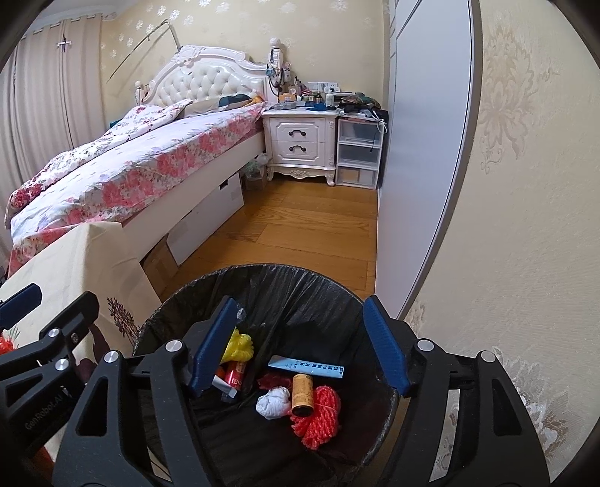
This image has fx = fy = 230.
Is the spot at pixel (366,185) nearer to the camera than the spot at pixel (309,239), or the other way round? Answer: The spot at pixel (309,239) is in front.
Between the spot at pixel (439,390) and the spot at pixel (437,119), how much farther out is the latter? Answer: Approximately 26.1 cm.
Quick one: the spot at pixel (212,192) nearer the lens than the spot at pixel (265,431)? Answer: Nope
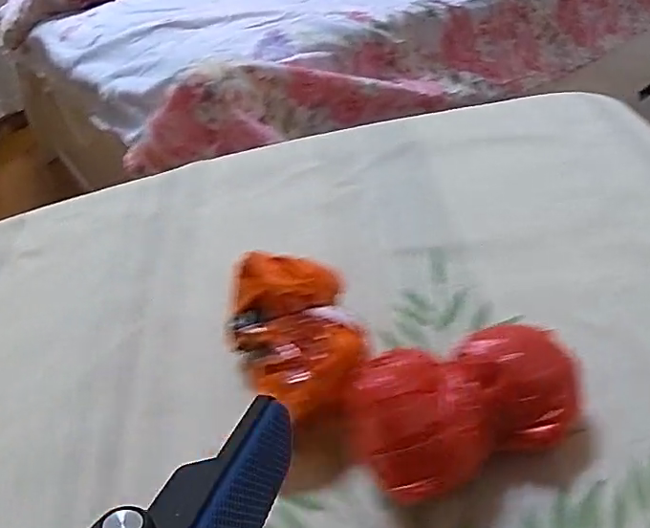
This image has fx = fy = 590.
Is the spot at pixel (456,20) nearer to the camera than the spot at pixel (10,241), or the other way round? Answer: The spot at pixel (10,241) is in front.
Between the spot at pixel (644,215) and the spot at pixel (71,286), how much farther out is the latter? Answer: Approximately 5.7 cm.
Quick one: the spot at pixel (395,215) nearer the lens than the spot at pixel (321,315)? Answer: Nope
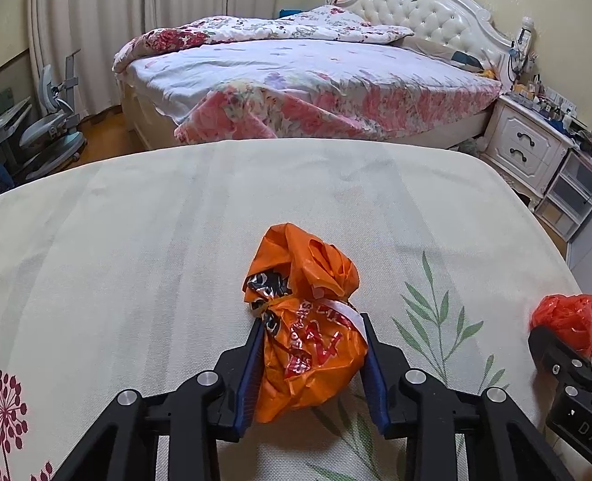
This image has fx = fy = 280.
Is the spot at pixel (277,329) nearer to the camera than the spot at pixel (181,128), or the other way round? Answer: The spot at pixel (277,329) is in front.
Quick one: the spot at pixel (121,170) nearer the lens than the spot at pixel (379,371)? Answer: Nope
